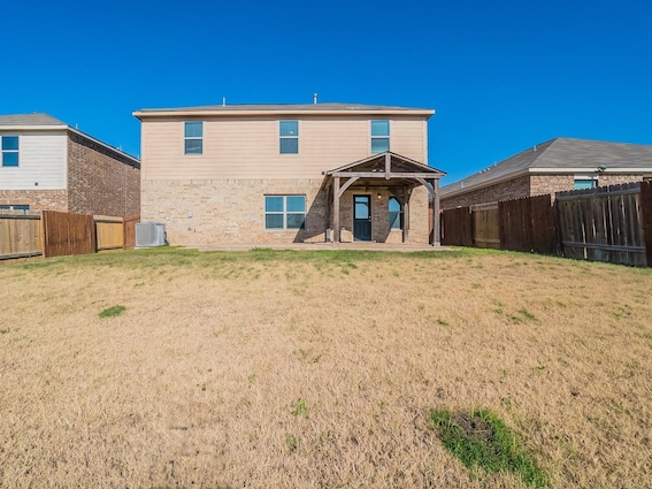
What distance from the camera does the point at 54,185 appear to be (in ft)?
50.5

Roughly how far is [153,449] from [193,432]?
0.23m

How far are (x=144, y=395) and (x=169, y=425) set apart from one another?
0.49 m

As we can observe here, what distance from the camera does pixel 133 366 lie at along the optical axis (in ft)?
9.68

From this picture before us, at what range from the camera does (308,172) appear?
51.0 feet

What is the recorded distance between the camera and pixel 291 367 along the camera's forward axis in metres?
2.96

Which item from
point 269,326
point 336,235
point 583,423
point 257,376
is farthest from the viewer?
point 336,235

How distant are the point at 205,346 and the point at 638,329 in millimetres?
4524

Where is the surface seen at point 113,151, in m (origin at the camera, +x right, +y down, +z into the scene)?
(-12.22, -5.35, 19.22)

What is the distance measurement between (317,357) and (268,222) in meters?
12.8

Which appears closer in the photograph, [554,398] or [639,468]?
[639,468]

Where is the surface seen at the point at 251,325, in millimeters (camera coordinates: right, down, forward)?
(-880, 940, 4000)

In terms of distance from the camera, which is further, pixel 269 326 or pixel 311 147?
pixel 311 147

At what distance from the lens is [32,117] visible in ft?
54.0

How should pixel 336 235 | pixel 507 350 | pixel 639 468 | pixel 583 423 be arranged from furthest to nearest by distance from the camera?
pixel 336 235 > pixel 507 350 > pixel 583 423 > pixel 639 468

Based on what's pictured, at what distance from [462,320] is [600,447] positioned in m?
2.18

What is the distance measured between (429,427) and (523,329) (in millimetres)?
2258

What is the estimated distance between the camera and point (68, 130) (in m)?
15.5

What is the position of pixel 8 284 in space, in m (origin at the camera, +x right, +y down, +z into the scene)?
(-5.84, 0.74, 6.07)

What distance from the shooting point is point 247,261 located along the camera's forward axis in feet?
27.9

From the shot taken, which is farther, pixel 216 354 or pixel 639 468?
pixel 216 354

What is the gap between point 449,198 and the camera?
79.9 feet

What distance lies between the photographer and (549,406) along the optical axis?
7.81 feet
